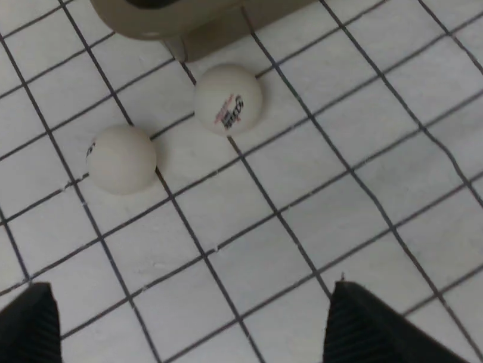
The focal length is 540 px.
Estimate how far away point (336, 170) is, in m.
0.309
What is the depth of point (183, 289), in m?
0.300
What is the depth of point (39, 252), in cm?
31.8
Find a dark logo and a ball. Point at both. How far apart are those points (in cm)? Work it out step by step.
Dark logo: pixel (227, 116), depth ≈ 30.3 cm
Ball: pixel (121, 157), depth ≈ 29.3 cm
Offset across the image ≈ 6.4 cm
Depth offset = 30.3 − 29.3 = 1.0 cm
Distance = √(offset across the image² + depth offset²) = √(6.4² + 1.0²) = 6.5 cm
